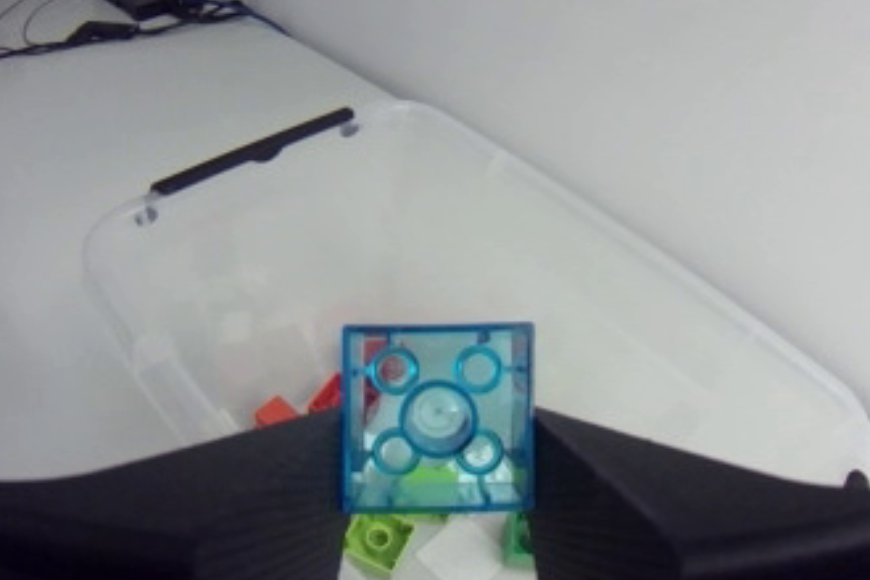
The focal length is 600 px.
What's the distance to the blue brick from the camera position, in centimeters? 9.2cm.
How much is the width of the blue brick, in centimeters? 3.1cm.
